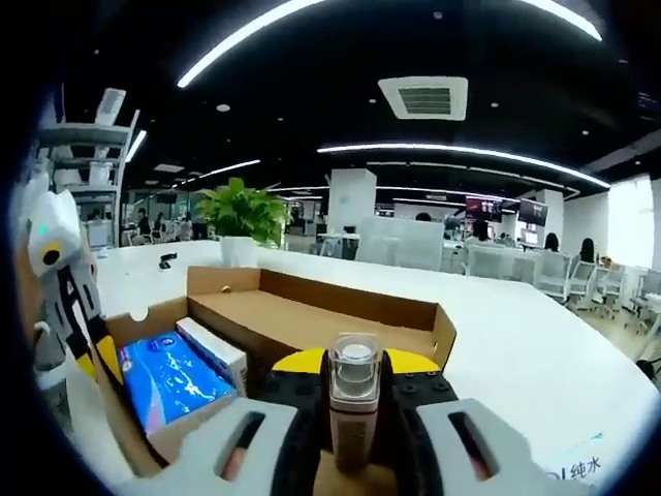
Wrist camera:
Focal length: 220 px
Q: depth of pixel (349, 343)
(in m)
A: 0.11 m
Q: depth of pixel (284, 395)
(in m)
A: 0.06 m
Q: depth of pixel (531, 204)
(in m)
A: 2.42 m
